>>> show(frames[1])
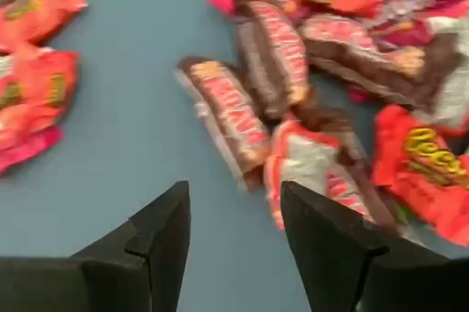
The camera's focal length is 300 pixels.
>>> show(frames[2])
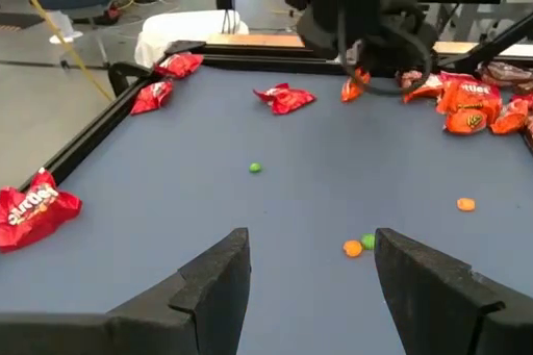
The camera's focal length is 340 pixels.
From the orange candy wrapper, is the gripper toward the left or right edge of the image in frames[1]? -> right
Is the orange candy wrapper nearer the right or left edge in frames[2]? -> right
